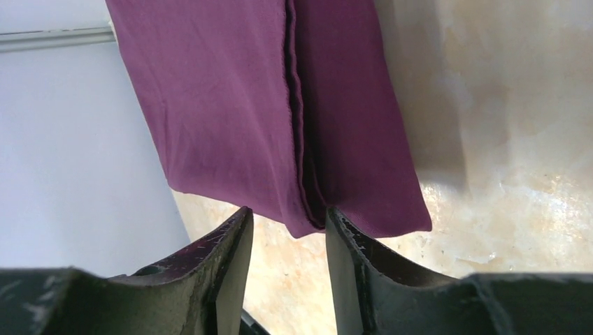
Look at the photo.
The depth at the spot at (519, 137) is 141mm.
Compared with the spot at (443, 57), the spot at (113, 218) is farther from the lens by 662mm.
Straight-line distance, the spot at (511, 88) to the spot at (387, 89): 56mm.
The front-to-back separation from the spot at (52, 306) back to the spot at (511, 88) is 107mm.
The spot at (300, 178) lies at roughly 157mm from the camera.
Along the camera's viewing axis, the spot at (387, 89) is 162mm out.
